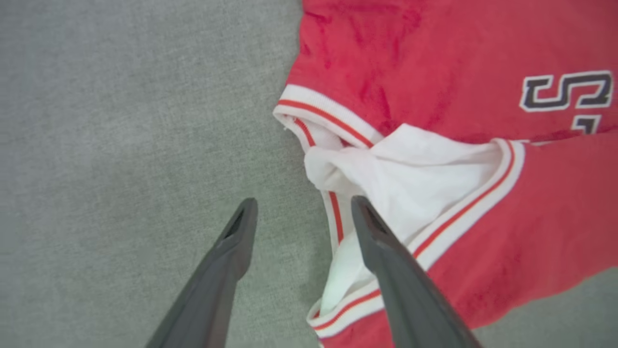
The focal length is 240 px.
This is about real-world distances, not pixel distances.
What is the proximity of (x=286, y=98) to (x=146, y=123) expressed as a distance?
0.098 m

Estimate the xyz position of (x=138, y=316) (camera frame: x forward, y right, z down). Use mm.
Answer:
(160, -119, 106)

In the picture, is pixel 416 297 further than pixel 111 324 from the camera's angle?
No

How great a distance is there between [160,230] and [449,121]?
8.00 inches

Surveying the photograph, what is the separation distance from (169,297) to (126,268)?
0.037 meters

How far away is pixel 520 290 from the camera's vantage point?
0.147 meters

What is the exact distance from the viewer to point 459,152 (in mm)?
144

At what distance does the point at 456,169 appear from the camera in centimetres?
14.2

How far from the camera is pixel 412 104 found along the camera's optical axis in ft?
0.481

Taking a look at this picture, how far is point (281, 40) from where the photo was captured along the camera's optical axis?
6.06 inches

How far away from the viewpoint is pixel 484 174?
143mm

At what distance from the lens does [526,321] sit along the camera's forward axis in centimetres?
15.3

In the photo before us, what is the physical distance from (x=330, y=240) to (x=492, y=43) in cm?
16.6

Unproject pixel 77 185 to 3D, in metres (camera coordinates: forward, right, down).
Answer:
(0.160, -0.161, 0.014)

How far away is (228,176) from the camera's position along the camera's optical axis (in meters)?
0.159

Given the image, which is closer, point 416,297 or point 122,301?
point 416,297

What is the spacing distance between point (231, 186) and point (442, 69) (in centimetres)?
15.5

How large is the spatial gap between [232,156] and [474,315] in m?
0.190

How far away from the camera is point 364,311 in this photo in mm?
143

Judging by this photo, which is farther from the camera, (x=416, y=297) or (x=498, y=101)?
(x=498, y=101)

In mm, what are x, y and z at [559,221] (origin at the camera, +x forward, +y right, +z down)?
(145, 163, 36)
